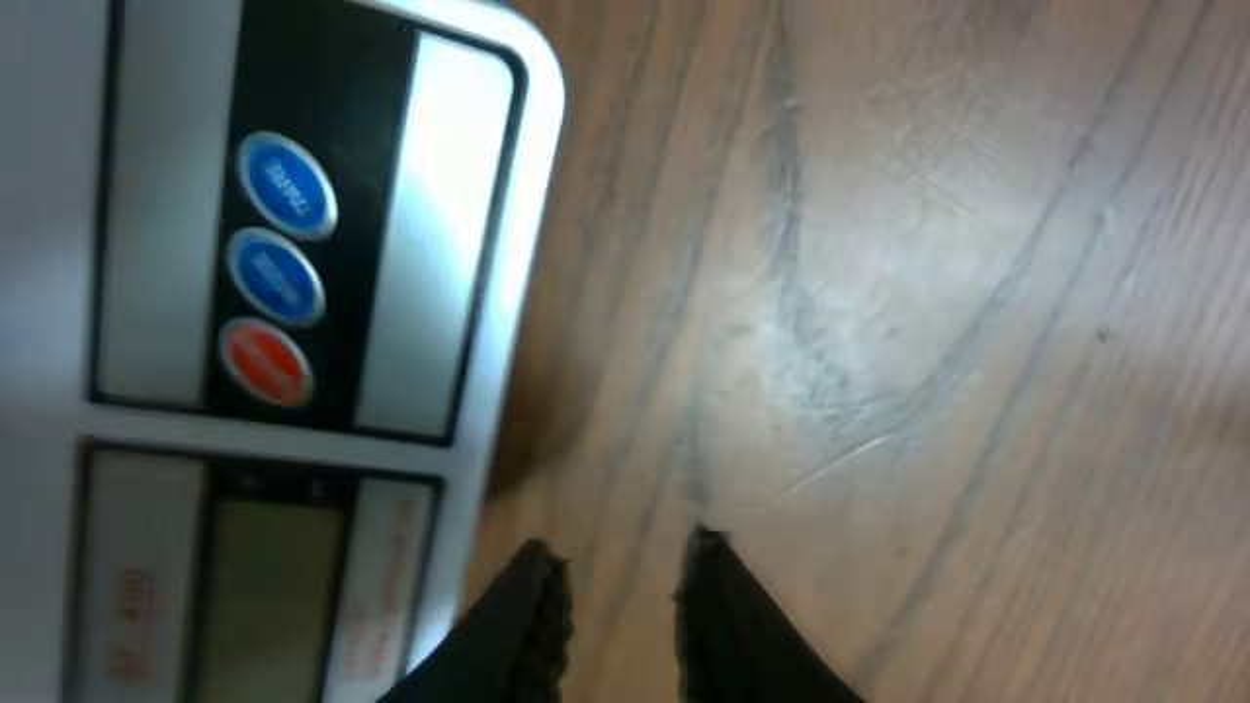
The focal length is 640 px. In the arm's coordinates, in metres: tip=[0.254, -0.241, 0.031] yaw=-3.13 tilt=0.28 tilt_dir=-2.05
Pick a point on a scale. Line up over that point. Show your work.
Scale: at (266, 243)
Where the gripper would land: (599, 471)
Gap right in the picture ≈ -0.053 m
Gap up in the picture ≈ 0.048 m
Picture right, in the arm's axes = (cos(yaw), sin(yaw)) = (cos(-3.13), sin(-3.13)) = (-1.000, -0.012)
Picture up, in the arm's axes = (-sin(yaw), cos(yaw)) = (0.012, -1.000)
Move = gap right * picture right + gap up * picture up = -0.053 * (-1.000, -0.012) + 0.048 * (0.012, -1.000) = (0.054, -0.047) m
Target = tip + move = (0.254, -0.241) + (0.054, -0.047) = (0.308, -0.288) m
Length of the move = sqrt(0.054^2 + (-0.047)^2) = 0.072 m
Lined up before moving (within 0.02 m)? 0.072 >= 0.02, so no
